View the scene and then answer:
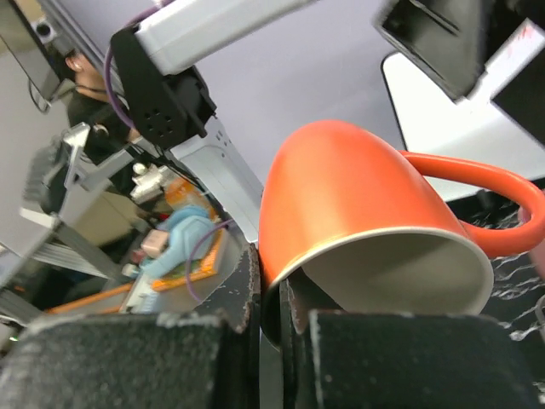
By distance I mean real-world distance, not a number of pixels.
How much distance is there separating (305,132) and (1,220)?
2.223m

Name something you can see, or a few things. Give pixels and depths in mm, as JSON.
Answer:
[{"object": "mug", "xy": [358, 221], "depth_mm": 97}]

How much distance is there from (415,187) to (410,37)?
142 millimetres

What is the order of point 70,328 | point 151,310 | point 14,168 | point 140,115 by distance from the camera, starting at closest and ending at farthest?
point 70,328
point 140,115
point 151,310
point 14,168

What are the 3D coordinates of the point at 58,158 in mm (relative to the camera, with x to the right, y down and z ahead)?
(-416, -94, 632)

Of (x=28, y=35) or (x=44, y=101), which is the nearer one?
(x=28, y=35)

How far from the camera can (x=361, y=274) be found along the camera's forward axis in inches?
6.10

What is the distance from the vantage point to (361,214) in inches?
3.88

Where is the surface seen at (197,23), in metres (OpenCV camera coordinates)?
(-0.072, -0.170, 0.304)

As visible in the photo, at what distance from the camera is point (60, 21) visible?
24.95 inches

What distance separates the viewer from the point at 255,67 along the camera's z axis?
2.204 feet

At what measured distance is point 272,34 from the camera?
0.627m

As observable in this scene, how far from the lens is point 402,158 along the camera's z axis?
0.130 metres

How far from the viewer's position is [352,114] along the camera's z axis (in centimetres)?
70.4

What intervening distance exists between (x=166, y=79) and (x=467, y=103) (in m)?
0.474

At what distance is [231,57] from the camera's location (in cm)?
66.7

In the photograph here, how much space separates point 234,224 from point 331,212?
0.785m

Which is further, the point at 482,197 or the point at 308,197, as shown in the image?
the point at 482,197
